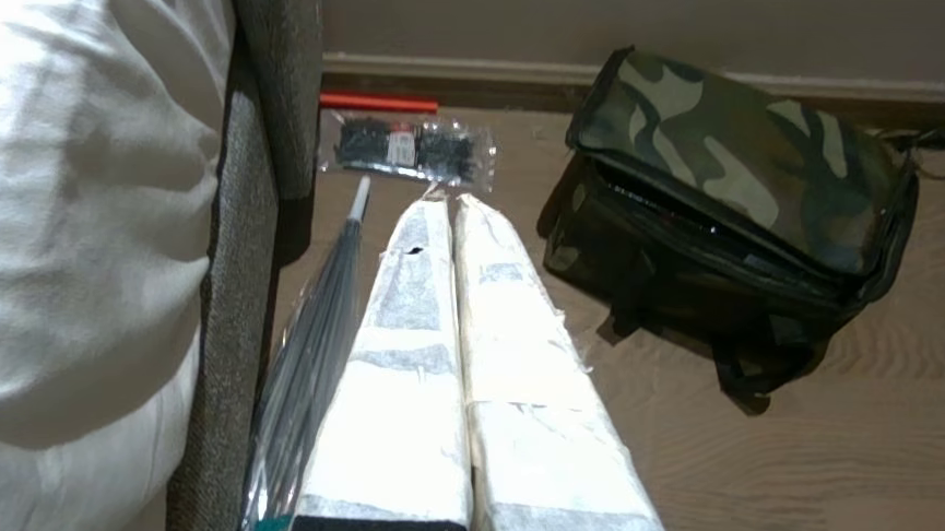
Question: Camera-to-bag range? (in cm) Return JSON.
Answer: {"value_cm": 69.6}

Question: width check, the bag vs 70 cm: is it wider
Return JSON.
Answer: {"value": false}

